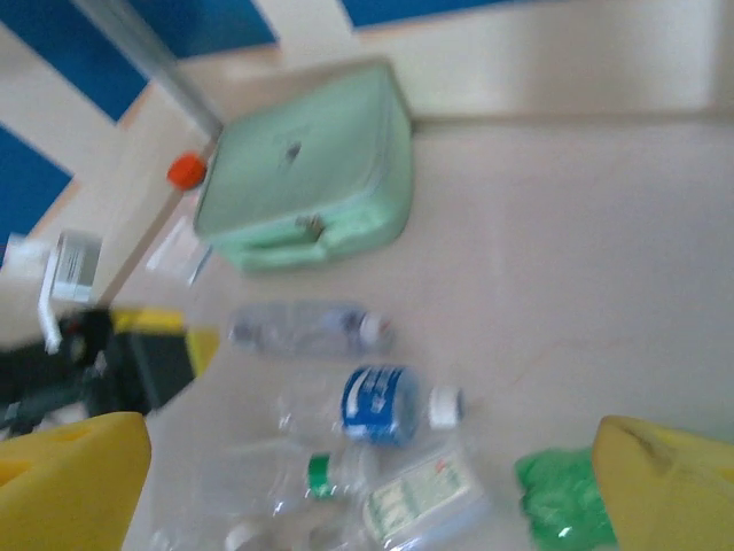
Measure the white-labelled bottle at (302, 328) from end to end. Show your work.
Real span ≈ 17.4 cm
Edge pixels: (230, 326), (392, 331)
Span in pixels = √((392 − 230)² + (331 − 326)²) = 162 px
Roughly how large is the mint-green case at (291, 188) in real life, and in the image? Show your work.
Real span ≈ 27.7 cm
Edge pixels: (195, 227), (411, 142)
Span in pixels = √((411 − 195)² + (227 − 142)²) = 232 px
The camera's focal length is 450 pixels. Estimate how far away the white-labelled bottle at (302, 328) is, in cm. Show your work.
Distance = focal length × real span ÷ span in pixels = 450 × 17.4 ÷ 162 = 48.3 cm
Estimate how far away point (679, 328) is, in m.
0.341
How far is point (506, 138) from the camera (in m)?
0.515
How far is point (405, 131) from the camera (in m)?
0.552
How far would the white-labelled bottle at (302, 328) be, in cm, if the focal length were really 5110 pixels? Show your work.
Distance = focal length × real span ÷ span in pixels = 5110 × 17.4 ÷ 162 = 548.9 cm
